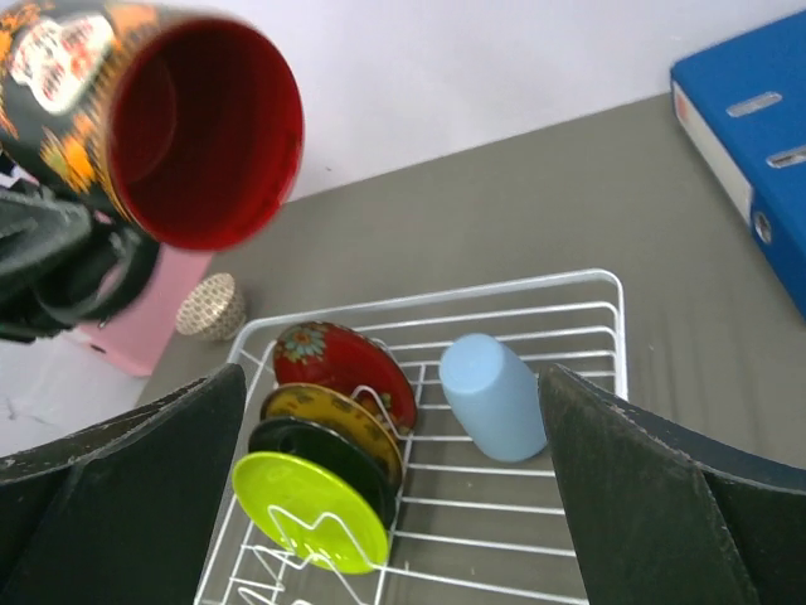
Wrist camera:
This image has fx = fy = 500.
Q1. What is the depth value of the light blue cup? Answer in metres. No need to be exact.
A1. 0.35 m

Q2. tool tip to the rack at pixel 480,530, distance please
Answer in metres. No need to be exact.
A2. 0.32 m

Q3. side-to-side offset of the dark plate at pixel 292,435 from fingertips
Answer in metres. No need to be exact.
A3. Left by 0.09 m

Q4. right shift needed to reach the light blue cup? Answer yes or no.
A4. Yes

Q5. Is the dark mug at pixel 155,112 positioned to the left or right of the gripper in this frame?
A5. Left

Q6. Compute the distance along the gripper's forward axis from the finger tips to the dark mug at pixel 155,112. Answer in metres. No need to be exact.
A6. 0.18 m

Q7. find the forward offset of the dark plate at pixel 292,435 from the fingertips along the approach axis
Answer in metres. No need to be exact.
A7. 0.11 m

